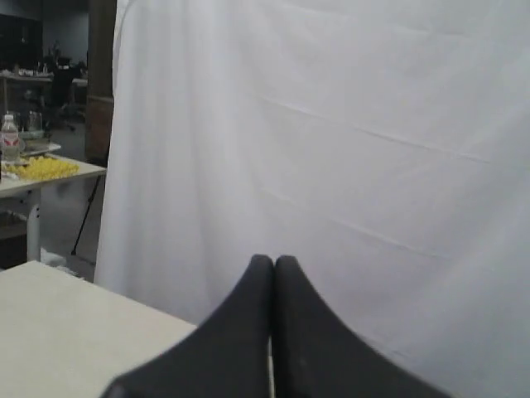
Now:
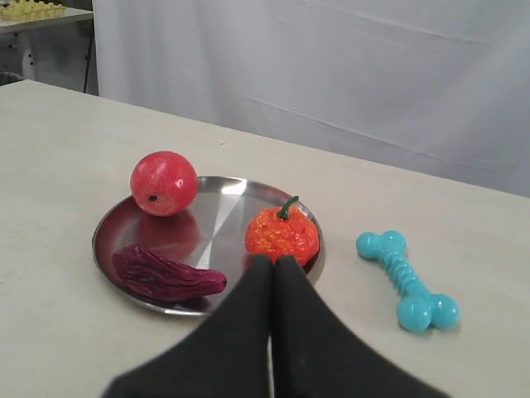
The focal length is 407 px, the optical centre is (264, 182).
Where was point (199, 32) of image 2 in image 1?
[197, 219]
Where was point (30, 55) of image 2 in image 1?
[37, 209]
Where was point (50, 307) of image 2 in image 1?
out of view
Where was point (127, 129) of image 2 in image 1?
[120, 334]
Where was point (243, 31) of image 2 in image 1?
[235, 222]
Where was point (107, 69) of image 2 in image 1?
[108, 240]
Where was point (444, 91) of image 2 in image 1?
[413, 296]
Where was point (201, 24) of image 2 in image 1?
[200, 212]
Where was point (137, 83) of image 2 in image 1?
[134, 254]
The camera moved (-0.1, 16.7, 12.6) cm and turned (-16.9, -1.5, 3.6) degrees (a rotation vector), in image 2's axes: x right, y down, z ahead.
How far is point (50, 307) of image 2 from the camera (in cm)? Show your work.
Same point in image 1: out of view, so can't triangulate
Depth ≈ 39.2 cm
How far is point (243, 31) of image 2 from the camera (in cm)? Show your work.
Same point in image 1: (235, 222)
Lens distortion: small
With the camera's turn undone = (235, 222) rotated by (16.9, 1.5, -3.6) degrees = (244, 102)
Disparity in y = 102 - 31 = 71 px
Pixels from centre = 102 - 182 = -80 px
Depth = (focal length × move down - pixels from centre × move ahead) / disparity = (407 × 16.7 - (-80) × 12.6) / 71 = (6796.9 - (-1008)) / 71 = 7804.9 / 71 = 109.9 cm
